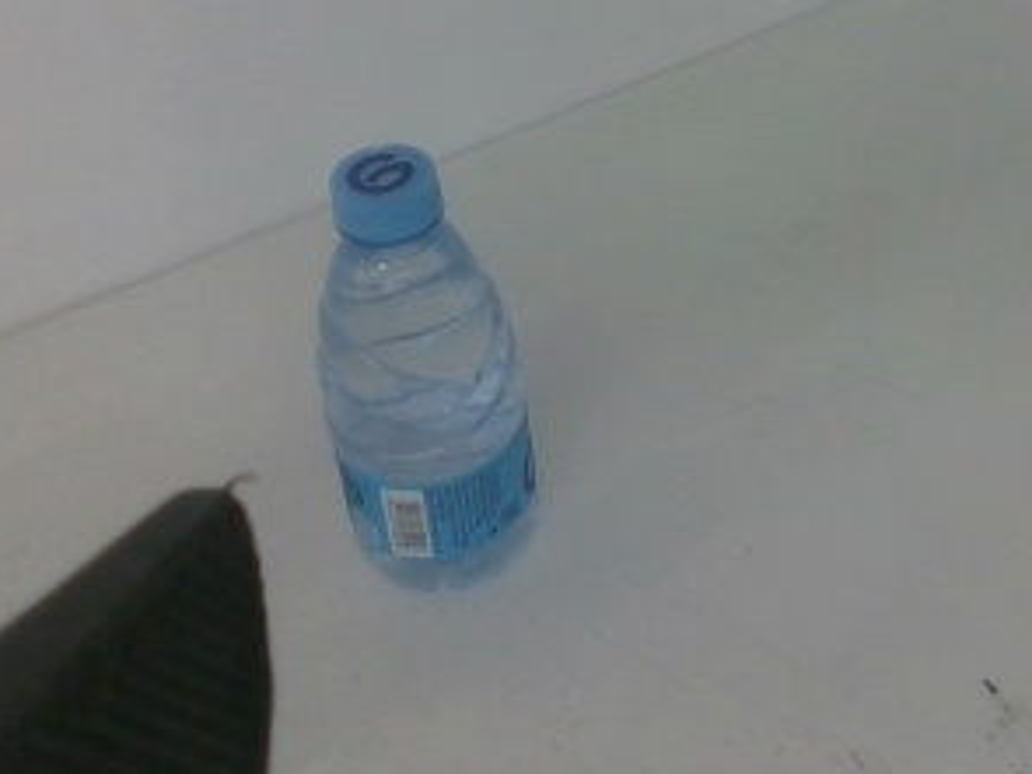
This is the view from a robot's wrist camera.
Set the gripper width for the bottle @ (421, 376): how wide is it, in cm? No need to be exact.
6 cm.
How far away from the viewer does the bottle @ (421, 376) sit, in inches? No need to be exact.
19 in.
